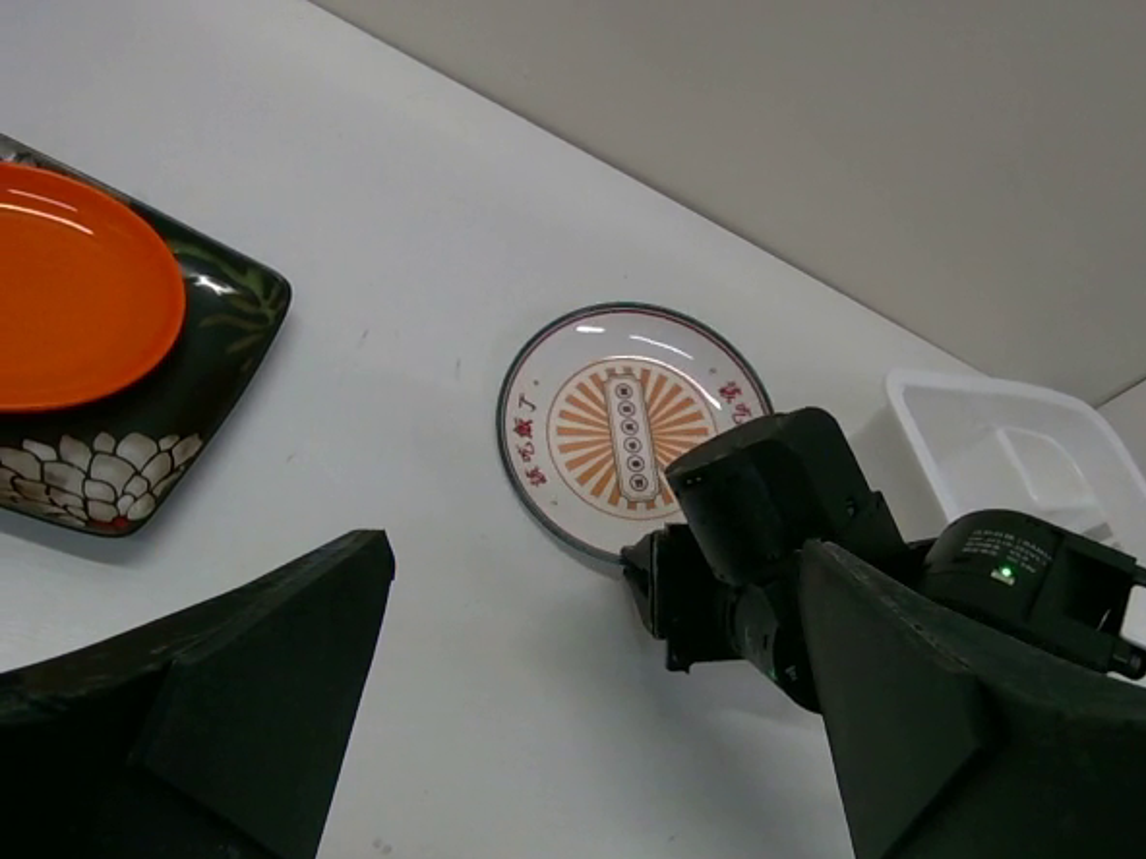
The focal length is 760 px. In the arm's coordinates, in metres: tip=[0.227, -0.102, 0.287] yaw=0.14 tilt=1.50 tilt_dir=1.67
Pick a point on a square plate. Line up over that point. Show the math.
Square plate: at (91, 469)
Going straight down, the gripper lands at: (293, 801)
Gap right in the image ≈ -0.129 m
Gap up in the image ≈ 0.133 m
Image right, in the arm's axes = (cos(yaw), sin(yaw)) = (cos(0.14), sin(0.14)) = (0.990, 0.140)
Image up, in the arm's axes = (-sin(yaw), cos(yaw)) = (-0.140, 0.990)
Move = gap right × image right + gap up × image up = -0.129 × (0.990, 0.140) + 0.133 × (-0.140, 0.990) = (-0.146, 0.114) m
Goal = tip + move = (0.227, -0.102) + (-0.146, 0.114) = (0.081, 0.012) m
Distance to move = √((-0.146)² + 0.114²) = 0.185 m
Lined up before moving (within 0.02 m)? 0.185 ≥ 0.02, so no
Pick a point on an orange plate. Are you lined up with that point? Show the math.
Orange plate: at (91, 291)
Going straight down, the gripper lands at: (293, 801)
Gap right in the image ≈ -0.163 m
Gap up in the image ≈ 0.230 m
Image right, in the arm's axes = (cos(yaw), sin(yaw)) = (cos(0.14), sin(0.14)) = (0.990, 0.140)
Image up, in the arm's axes = (-sin(yaw), cos(yaw)) = (-0.140, 0.990)
Move = gap right × image right + gap up × image up = -0.163 × (0.990, 0.140) + 0.230 × (-0.140, 0.990) = (-0.194, 0.205) m
Goal = tip + move = (0.227, -0.102) + (-0.194, 0.205) = (0.033, 0.103) m
Distance to move = √((-0.194)² + 0.205²) = 0.282 m
Lined up (within 0.02 m)? 0.282 ≥ 0.02, so no
